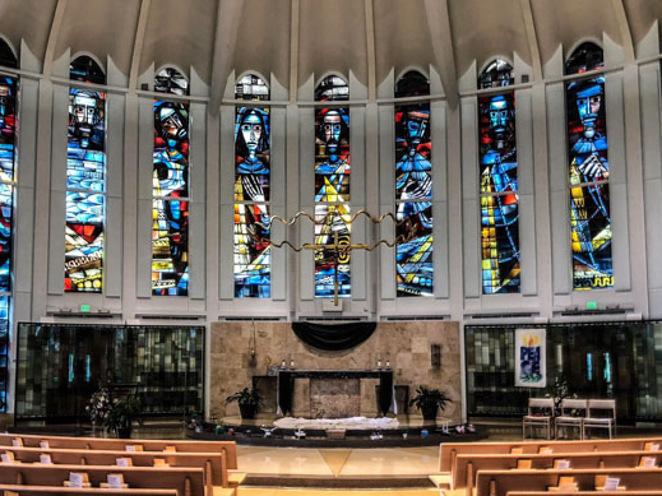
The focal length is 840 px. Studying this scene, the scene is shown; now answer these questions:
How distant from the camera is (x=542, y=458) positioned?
27.8 ft

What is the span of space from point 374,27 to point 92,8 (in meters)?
6.85

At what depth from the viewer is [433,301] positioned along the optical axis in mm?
20742

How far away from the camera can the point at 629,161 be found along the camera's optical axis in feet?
62.3

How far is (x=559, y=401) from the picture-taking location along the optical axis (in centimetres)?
1578

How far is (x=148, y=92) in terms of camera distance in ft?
68.7

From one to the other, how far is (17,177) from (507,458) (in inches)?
572

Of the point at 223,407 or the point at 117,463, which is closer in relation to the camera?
the point at 117,463

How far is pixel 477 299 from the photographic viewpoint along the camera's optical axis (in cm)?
2043

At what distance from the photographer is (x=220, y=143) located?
21388 millimetres

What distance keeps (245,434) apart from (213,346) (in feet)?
16.3

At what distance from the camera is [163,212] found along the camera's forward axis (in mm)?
20932

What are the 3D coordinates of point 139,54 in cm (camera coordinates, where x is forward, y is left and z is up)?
(2061, 466, 472)

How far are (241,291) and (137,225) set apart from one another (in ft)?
9.94

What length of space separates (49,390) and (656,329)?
43.4 feet

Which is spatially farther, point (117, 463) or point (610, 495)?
point (117, 463)

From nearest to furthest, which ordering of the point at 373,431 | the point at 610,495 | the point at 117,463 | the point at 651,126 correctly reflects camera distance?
the point at 610,495 < the point at 117,463 < the point at 373,431 < the point at 651,126

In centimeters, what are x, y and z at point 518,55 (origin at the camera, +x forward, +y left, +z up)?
(2078, -463, 475)

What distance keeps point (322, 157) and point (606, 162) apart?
23.0ft

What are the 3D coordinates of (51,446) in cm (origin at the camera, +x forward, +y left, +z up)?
(985, 325, -232)

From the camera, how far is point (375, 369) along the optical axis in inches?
792

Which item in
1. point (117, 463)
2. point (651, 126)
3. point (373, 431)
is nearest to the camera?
point (117, 463)

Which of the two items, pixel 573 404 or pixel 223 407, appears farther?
pixel 223 407
